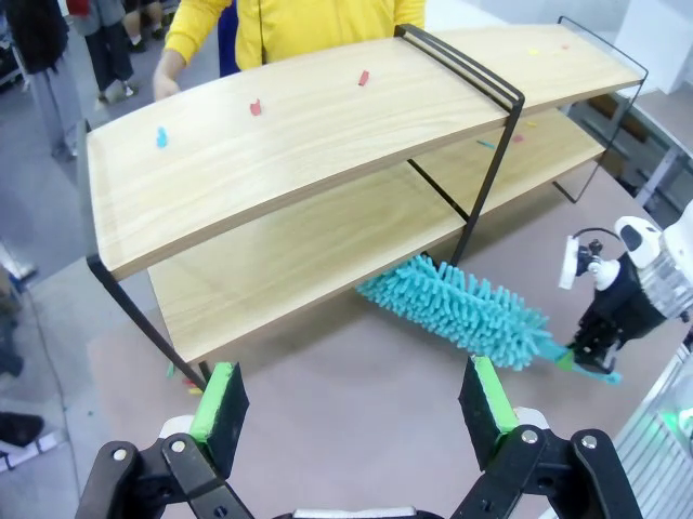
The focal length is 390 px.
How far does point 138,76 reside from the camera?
7.899 feet

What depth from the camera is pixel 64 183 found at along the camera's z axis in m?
1.77

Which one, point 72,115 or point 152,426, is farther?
point 72,115

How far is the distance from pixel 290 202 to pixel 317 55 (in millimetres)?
232

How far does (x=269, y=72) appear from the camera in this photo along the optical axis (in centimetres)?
40.3

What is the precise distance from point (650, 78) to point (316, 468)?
2.15m

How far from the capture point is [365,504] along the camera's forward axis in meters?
0.46

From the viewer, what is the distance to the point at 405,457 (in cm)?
49.6

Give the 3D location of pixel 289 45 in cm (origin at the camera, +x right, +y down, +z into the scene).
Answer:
(-10.4, -40.4, 64.0)

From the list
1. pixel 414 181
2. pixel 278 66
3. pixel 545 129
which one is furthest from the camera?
pixel 545 129

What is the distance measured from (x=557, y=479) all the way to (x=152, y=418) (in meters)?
0.58

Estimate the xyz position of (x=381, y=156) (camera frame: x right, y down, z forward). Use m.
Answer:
(0.030, -0.094, 0.326)

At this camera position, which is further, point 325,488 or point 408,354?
point 408,354

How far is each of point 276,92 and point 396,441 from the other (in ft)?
1.54

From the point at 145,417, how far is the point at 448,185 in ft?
1.90

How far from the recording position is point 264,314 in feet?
1.45

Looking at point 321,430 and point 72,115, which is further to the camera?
point 72,115

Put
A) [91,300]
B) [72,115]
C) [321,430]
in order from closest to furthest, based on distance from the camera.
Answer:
[321,430]
[91,300]
[72,115]

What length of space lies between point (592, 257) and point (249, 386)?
1.602ft

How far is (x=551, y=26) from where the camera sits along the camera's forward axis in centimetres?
55.3

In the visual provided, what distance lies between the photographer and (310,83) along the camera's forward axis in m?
0.39

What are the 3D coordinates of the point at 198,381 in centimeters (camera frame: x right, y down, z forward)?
(-18.1, 14.3, 44.5)

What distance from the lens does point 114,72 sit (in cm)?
206.4
